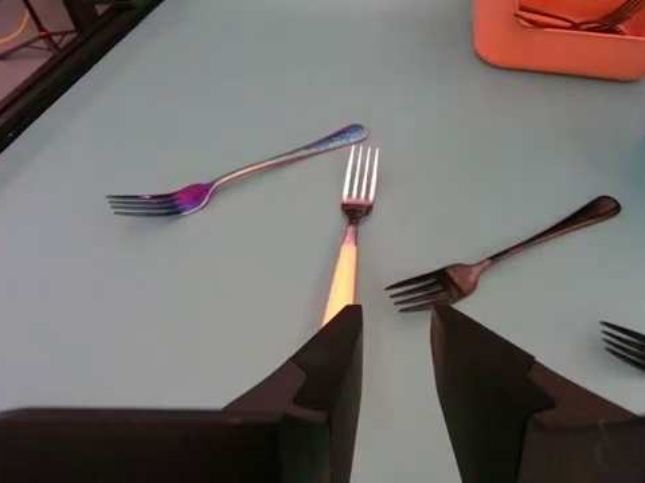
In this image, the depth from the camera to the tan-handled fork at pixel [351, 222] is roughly 30.9 cm.
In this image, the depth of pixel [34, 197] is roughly 33.2 cm.
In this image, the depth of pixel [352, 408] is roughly 7.9 cm.
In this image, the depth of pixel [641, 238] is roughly 30.0 cm.
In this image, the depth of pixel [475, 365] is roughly 7.3 cm.
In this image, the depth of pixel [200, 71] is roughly 42.9 cm.
